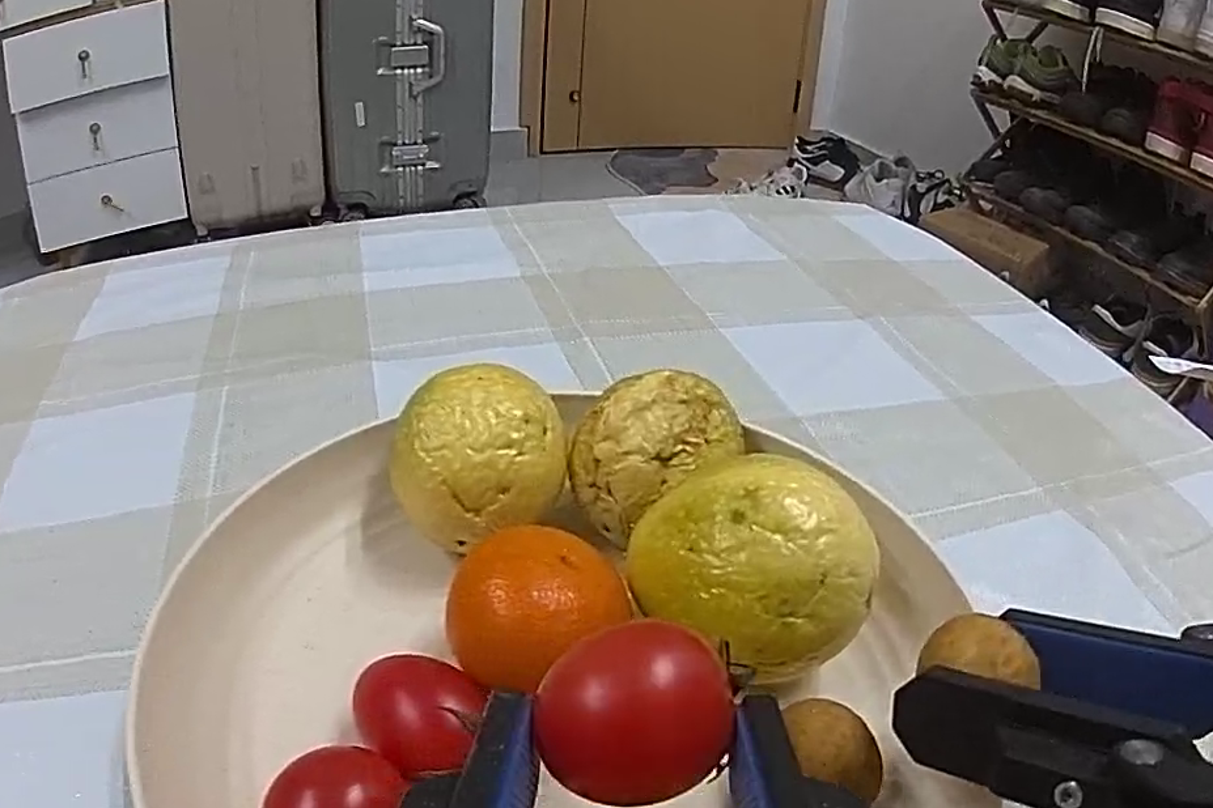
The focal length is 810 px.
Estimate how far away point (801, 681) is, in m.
0.208
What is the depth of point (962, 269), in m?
0.504
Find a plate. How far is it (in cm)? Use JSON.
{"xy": [293, 591], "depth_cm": 22.0}
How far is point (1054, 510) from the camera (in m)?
0.292
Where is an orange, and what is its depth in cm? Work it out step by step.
Location: (533, 591)
Opposite edges: (454, 655), (595, 549)
Span in pixels = √((595 − 454)² + (655 − 549)²) = 176 px
Real span ≈ 4.2 cm
Distance = focal length × real span / span in pixels = 810 × 4.2 / 176 = 19.3 cm
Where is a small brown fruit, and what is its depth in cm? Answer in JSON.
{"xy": [976, 645], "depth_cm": 15.2}
